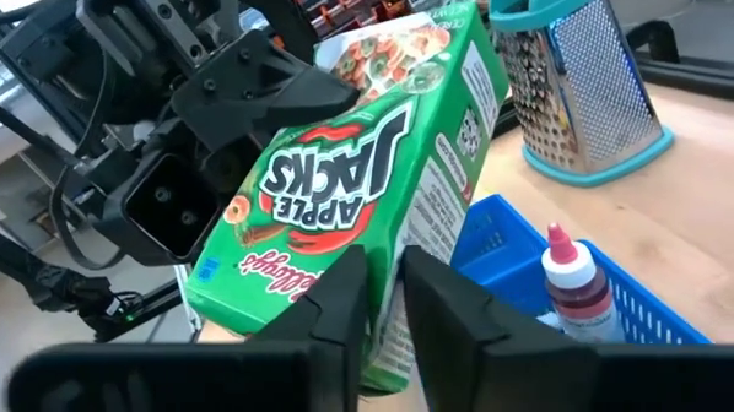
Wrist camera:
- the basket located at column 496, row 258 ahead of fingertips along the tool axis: 25.7 cm.
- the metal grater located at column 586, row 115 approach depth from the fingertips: 30.0 cm.
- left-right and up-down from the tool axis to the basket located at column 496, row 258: 14.4 cm right, then 14.8 cm down.
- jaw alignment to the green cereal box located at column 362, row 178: 0.5 cm left, then 1.6 cm up.
